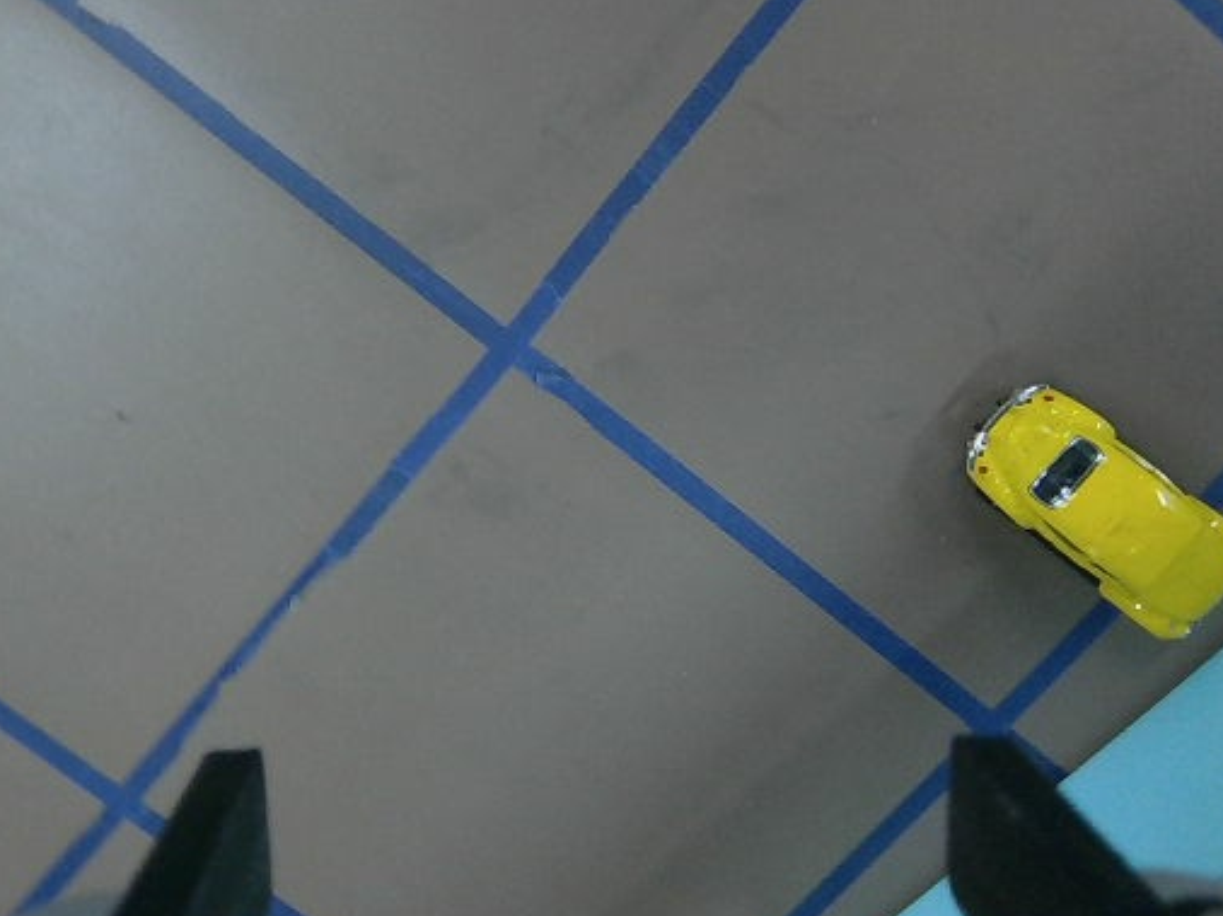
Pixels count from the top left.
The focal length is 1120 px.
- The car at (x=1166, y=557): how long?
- Approximately 104 millimeters.
